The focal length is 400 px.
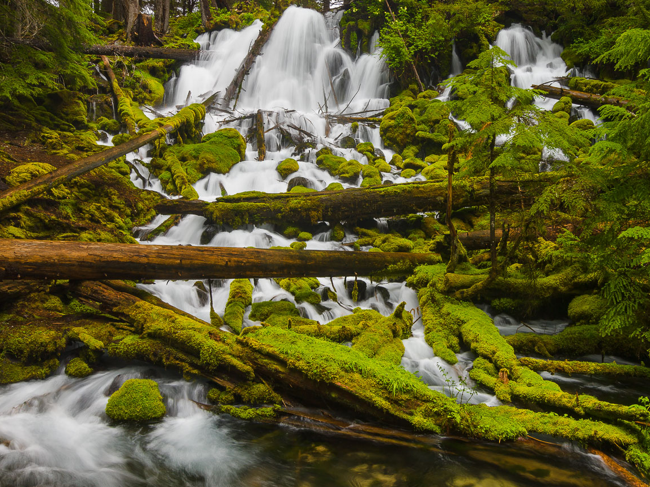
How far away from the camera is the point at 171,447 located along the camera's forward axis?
4.48 meters

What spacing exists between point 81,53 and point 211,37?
1281cm

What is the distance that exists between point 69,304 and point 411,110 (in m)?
14.5

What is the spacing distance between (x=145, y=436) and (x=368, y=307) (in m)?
4.37

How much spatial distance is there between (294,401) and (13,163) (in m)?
8.67

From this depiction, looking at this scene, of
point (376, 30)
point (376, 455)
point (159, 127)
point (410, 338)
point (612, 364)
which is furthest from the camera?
point (376, 30)

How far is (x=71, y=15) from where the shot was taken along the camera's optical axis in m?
11.3

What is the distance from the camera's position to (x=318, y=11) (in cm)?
2618

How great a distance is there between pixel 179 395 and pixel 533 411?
3965 mm

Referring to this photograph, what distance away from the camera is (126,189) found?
10659 millimetres

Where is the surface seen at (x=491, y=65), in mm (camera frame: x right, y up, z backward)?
(2483, 2648, -5772)

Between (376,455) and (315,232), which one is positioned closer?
(376,455)

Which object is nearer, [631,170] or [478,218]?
[631,170]

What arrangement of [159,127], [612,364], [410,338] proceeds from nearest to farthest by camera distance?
[612,364], [410,338], [159,127]

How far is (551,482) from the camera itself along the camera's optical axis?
3.35 m

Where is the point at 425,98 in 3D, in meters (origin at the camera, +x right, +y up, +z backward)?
(4.60, 6.58, -17.87)

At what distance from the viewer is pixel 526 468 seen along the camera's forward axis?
352 cm

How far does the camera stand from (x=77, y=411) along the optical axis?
4863mm

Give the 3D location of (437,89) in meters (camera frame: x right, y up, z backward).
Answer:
(5.66, 7.70, -19.63)

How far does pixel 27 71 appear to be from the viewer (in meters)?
10.7

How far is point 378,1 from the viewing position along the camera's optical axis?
22121 mm

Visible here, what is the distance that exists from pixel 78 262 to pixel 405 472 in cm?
474

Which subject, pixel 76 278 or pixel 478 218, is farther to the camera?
pixel 478 218
